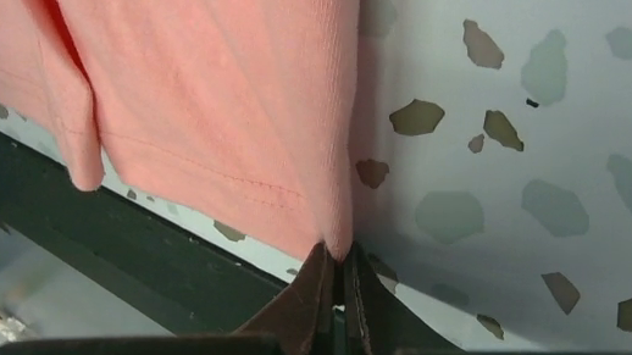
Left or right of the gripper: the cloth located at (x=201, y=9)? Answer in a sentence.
To reach the cloth located at (x=201, y=9), the hand has to go left.
